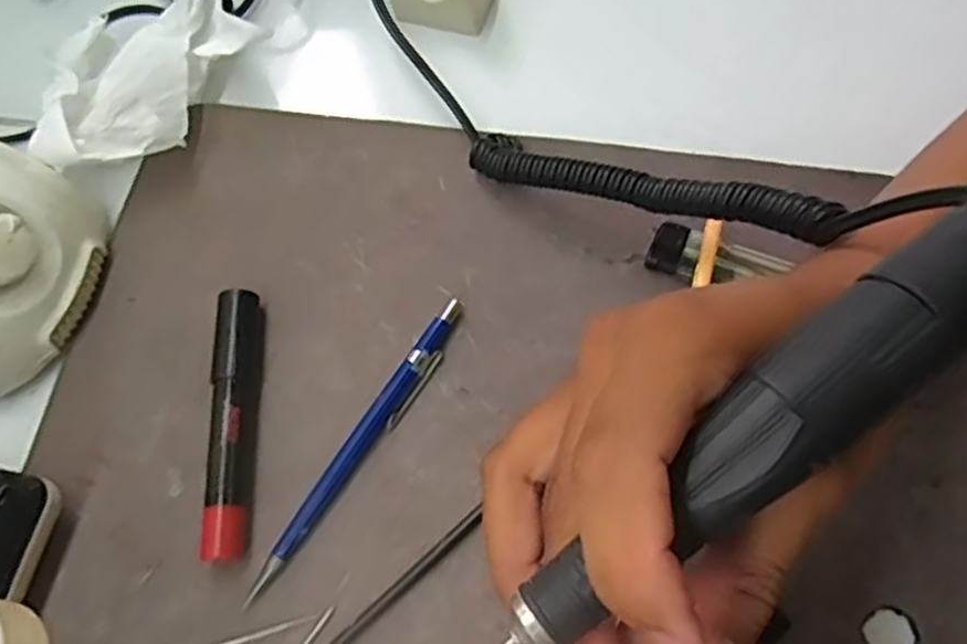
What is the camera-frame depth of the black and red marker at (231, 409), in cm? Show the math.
Edge pixels: (242, 288), (225, 562)
Physical span parallel to the image plane: about 11.1 cm
Span in pixels = sqrt((242 - 225)^2 + (562 - 288)^2) = 275 px
Focal length: about 790 px
Distance = focal length * physical span / span in pixels = 790 * 11.1 / 275 = 31.9 cm
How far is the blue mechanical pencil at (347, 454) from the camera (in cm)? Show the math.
Edge pixels: (463, 303), (247, 607)
Physical span parallel to the image plane: about 14.9 cm
Span in pixels = sqrt((463 - 247)^2 + (607 - 303)^2) = 373 px
Distance = focal length * physical span / span in pixels = 790 * 14.9 / 373 = 31.6 cm
